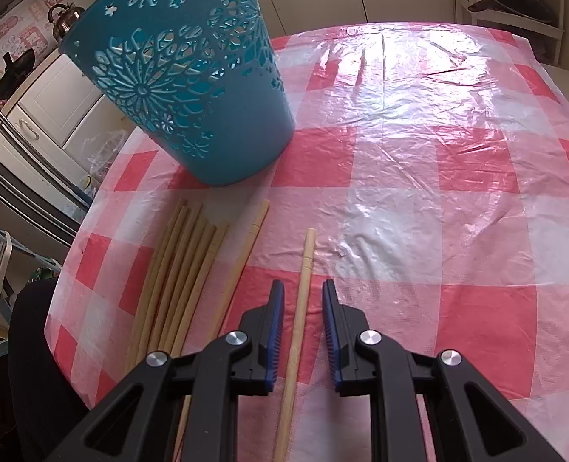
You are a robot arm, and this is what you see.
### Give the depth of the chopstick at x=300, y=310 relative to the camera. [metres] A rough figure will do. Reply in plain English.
It's roughly 0.13 m from the lens.

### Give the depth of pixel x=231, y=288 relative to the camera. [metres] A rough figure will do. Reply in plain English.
It's roughly 0.15 m from the lens.

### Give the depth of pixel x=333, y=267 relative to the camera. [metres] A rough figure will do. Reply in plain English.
It's roughly 0.13 m from the lens.

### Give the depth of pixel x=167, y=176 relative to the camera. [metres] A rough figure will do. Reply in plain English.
It's roughly 0.23 m from the lens.

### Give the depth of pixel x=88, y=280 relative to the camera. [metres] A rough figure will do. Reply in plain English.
It's roughly 0.21 m from the lens.

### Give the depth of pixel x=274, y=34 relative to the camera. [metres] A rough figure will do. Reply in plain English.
It's roughly 0.95 m from the lens.

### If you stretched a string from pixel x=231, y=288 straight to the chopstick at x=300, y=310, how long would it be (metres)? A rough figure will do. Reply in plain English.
Roughly 0.05 m in a straight line.

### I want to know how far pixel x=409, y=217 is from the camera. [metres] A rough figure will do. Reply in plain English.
Its depth is about 0.13 m.

